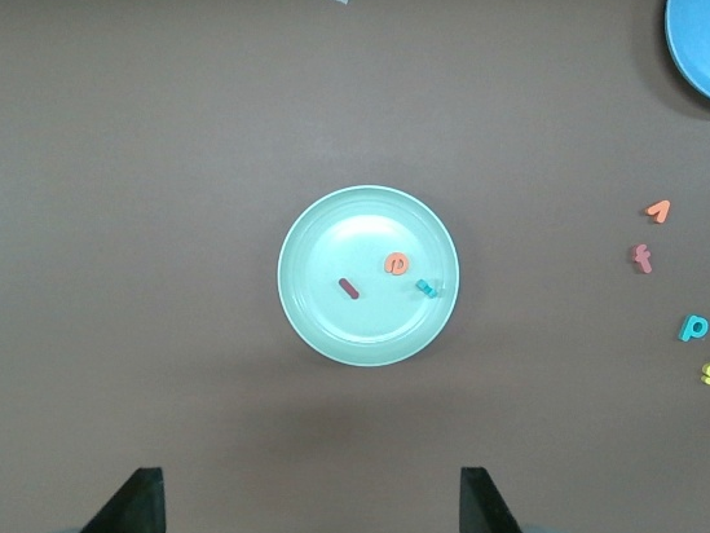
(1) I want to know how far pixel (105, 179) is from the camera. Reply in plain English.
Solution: The z-distance from the camera to pixel (105, 179) is 56.0 cm.
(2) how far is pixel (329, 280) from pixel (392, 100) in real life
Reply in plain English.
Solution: The distance from pixel (392, 100) to pixel (329, 280) is 21.0 cm.
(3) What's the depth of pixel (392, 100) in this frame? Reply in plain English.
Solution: Pixel (392, 100) is at a depth of 56.0 cm.
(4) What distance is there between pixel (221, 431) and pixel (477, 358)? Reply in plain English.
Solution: The real-world distance between pixel (221, 431) and pixel (477, 358) is approximately 31.0 cm.
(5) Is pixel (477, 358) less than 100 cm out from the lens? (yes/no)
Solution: yes
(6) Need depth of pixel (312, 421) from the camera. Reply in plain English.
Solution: From the look of it, pixel (312, 421) is 57.7 cm from the camera.
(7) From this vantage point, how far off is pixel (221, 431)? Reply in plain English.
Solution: The photo places pixel (221, 431) at a depth of 57.6 cm.
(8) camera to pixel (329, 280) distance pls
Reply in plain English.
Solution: Measured from the camera, pixel (329, 280) is 56.1 cm away.
